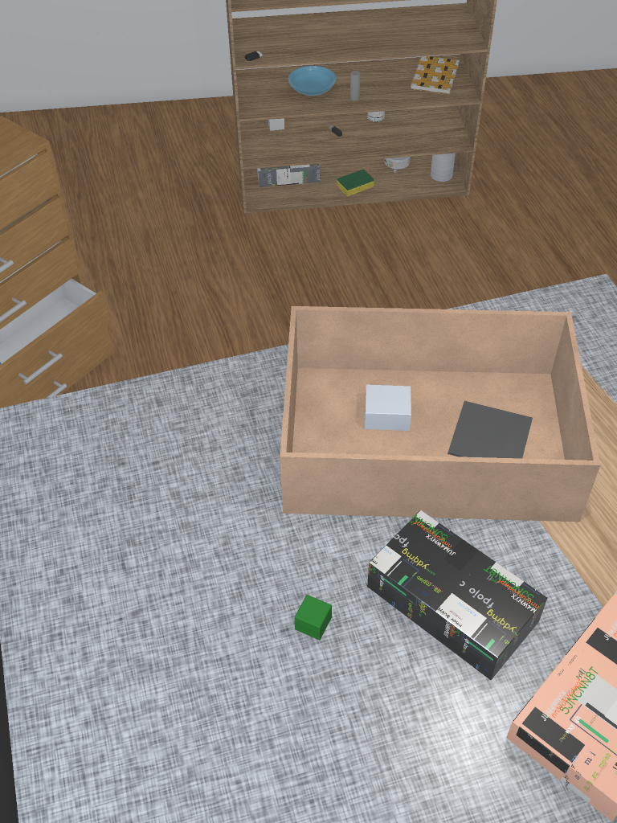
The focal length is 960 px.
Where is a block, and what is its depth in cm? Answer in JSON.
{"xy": [312, 617], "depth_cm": 111.3}
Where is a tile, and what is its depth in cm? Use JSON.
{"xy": [489, 432], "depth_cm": 131.9}
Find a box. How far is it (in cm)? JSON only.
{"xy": [455, 593], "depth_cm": 110.3}
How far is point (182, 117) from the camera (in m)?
3.365
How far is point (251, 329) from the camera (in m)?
2.689
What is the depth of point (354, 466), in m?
1.162
